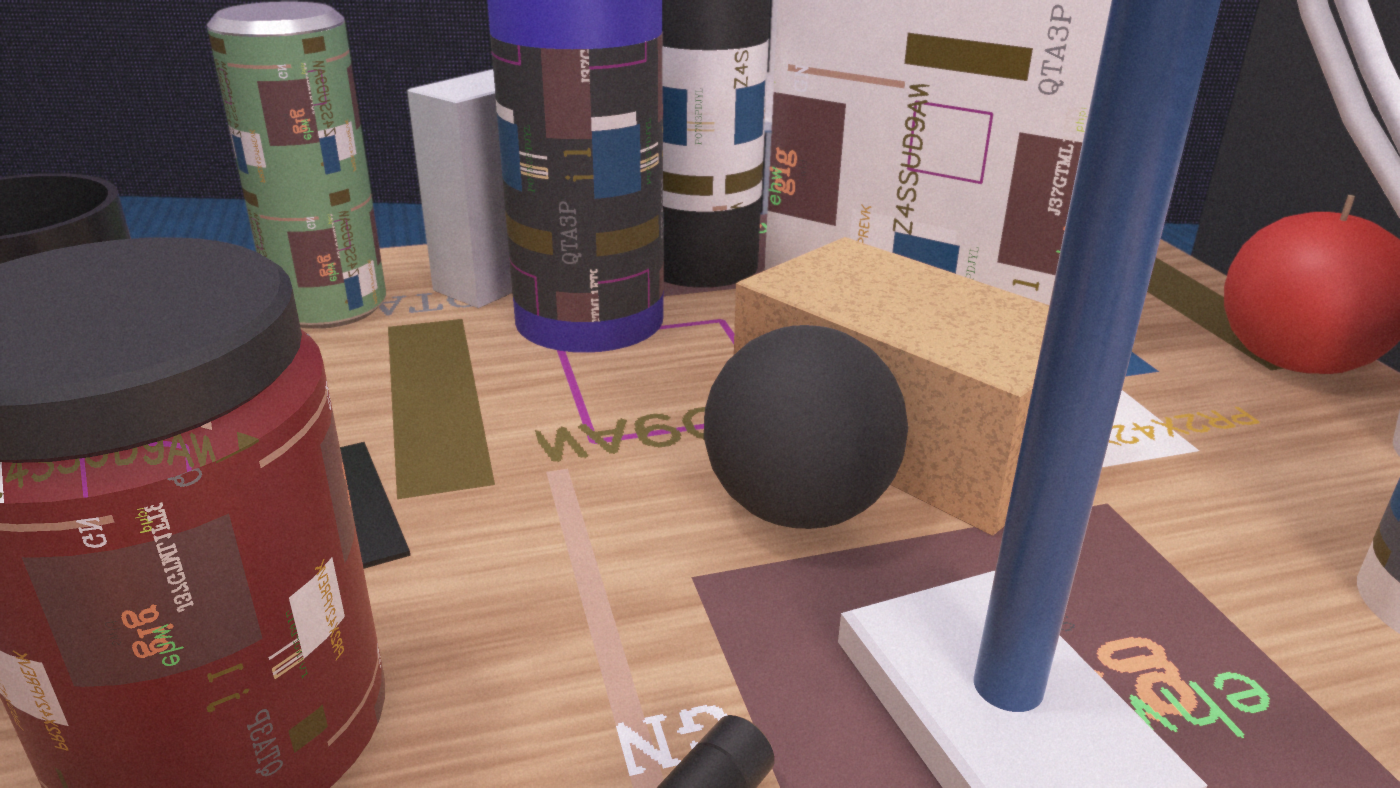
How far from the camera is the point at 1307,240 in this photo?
0.415 meters

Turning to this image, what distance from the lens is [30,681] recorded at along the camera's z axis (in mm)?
205

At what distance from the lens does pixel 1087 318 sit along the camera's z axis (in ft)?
0.668

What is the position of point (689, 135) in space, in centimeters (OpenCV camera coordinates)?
(-0.5, -12.0, 47.6)

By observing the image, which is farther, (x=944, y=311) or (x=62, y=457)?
(x=944, y=311)

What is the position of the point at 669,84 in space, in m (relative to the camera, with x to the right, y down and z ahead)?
(-0.014, -0.141, 0.468)

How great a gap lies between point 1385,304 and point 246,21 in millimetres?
460

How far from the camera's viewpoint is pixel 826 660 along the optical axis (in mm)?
293

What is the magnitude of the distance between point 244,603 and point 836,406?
170mm

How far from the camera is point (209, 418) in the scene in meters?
0.192

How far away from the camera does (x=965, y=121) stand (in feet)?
1.450

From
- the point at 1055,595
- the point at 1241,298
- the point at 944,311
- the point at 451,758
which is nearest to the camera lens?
the point at 1055,595

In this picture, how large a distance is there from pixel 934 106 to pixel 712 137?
0.101 meters

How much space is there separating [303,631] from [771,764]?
0.114 metres

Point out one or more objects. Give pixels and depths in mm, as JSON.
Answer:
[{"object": "can", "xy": [301, 153], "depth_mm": 425}]

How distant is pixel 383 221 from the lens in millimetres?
2857

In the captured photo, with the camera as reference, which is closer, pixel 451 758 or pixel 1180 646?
pixel 451 758

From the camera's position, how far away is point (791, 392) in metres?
0.307
